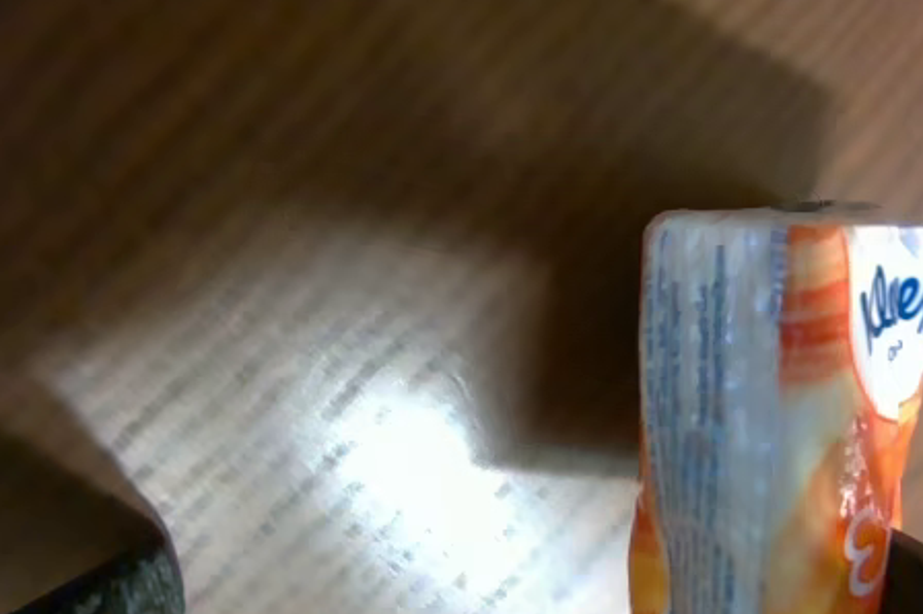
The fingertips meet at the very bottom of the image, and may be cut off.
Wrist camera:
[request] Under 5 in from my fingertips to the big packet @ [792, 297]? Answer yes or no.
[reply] Yes.
